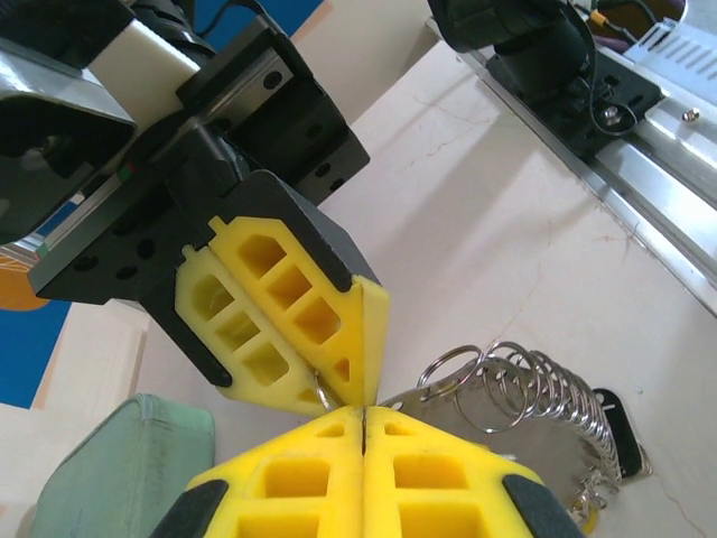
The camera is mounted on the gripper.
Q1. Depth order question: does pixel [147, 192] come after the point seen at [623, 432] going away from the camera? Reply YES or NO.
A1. NO

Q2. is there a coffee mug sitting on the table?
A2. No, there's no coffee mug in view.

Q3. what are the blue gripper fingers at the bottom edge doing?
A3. They're yellow, and they look closed together.

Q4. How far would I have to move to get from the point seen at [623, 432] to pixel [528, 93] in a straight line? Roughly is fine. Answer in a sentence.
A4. They're about 288 millimetres apart.

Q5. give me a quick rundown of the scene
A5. Two grippers with yellow fingers meet over a pale work surface, with what looks like a thin metallic piece between them. A bunch of metal rings sits to the right and a mint green case is at the lower left. Black hardware and a metal rail are visible at the upper right.

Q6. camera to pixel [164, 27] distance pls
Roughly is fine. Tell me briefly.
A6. 153 millimetres, roughly.

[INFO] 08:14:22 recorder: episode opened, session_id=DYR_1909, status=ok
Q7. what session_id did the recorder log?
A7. The recorder logged session_id DYR_1909.

